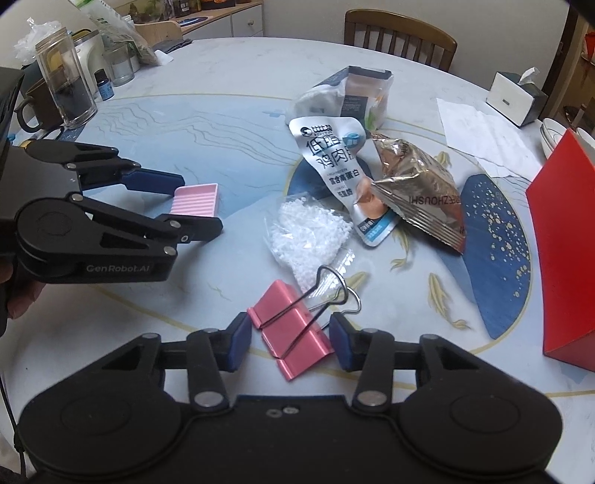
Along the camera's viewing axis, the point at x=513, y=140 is 0.300 m out.
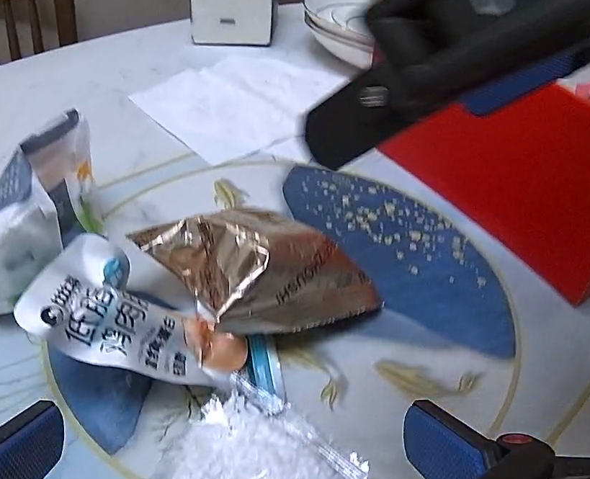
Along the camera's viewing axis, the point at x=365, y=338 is 0.258 m out.
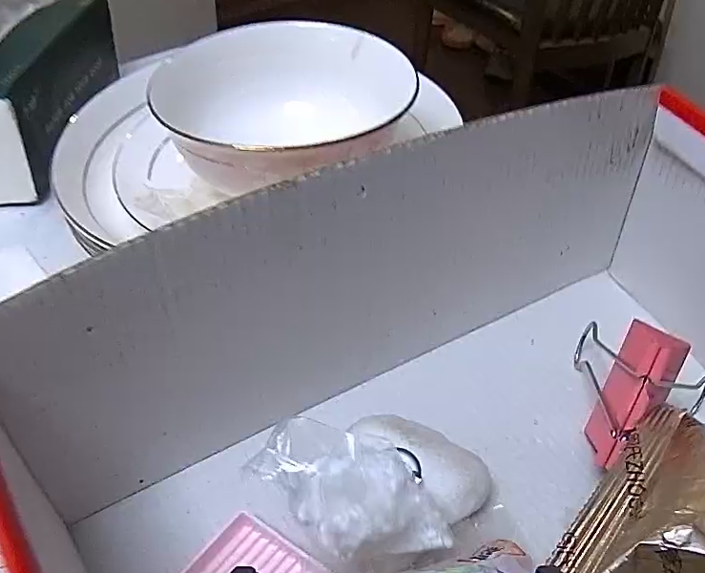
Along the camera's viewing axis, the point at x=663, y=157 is 0.286 m out.
